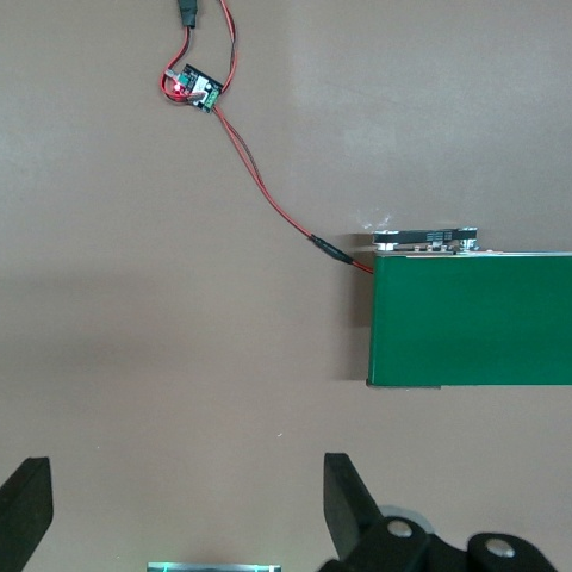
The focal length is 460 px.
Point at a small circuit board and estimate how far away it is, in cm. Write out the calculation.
Position in the image: (190, 82)
Endpoints: (178, 77), (216, 99)
Apparent span = √((216 - 178)² + (99 - 77)²) = 44 px
True span ≈ 4.9 cm
Distance from the camera = focal length × true span / apparent span = 460 × 4.9 / 44 = 51.2 cm
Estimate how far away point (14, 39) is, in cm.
52.5
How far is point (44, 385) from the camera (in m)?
0.618
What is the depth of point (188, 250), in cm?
57.1
